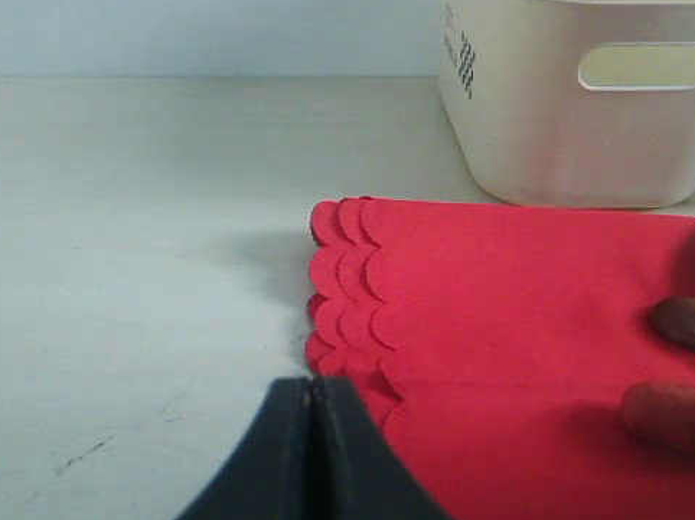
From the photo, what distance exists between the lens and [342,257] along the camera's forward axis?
0.410m

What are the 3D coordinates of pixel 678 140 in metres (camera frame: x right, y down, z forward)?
(0.204, -0.074, 0.453)

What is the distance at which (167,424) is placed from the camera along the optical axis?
1.094 feet

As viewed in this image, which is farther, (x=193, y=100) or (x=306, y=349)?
(x=193, y=100)

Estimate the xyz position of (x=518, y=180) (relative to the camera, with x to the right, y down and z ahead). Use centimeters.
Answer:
(11.3, -5.3, 47.5)

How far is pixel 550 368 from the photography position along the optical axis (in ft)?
1.194

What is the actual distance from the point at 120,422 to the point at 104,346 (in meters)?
0.055

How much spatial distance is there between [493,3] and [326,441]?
391 mm

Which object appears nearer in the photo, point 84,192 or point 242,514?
point 242,514

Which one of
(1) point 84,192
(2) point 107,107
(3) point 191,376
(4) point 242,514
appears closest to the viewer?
(4) point 242,514

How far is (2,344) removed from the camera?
371 millimetres

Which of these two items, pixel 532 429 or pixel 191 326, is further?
pixel 191 326

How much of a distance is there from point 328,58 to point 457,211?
10.78 inches

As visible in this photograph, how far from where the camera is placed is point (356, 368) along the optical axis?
356 millimetres

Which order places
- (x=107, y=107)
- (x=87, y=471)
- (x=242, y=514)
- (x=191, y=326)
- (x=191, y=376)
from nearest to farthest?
(x=242, y=514)
(x=87, y=471)
(x=191, y=376)
(x=191, y=326)
(x=107, y=107)

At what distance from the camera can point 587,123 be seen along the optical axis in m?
0.439

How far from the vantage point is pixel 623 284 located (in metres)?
0.419

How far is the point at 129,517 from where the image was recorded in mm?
295

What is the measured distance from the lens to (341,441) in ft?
0.308

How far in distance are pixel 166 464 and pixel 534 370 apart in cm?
18.3

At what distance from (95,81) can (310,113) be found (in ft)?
0.688

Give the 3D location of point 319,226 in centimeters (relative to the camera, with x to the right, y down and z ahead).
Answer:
(-1.7, -2.0, 42.2)

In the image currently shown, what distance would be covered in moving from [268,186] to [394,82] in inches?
8.34
